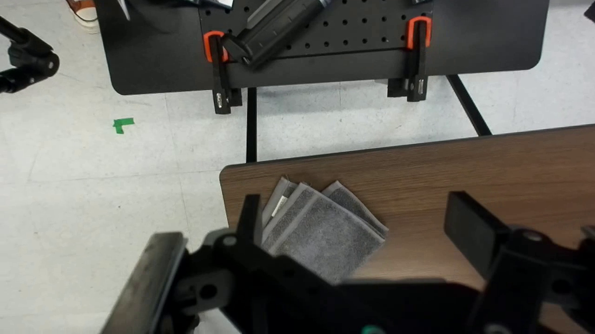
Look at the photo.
Along the camera's viewing axis, the black perforated bench at <353, 65> is 1.6 ft out.
Along the camera's viewing axis, the cloth at <330, 236> is 1.9 ft out.
Along the camera's viewing axis, the spot at <176, 271> is 0.3 ft out.
Along the camera's viewing axis, the spot at <58, 299> is 4.9 ft out.
Along the camera's viewing axis, the spot at <84, 111> is 4.1 ft out.
Along the camera's viewing axis, the spot at <198, 171> is 4.3 ft out.
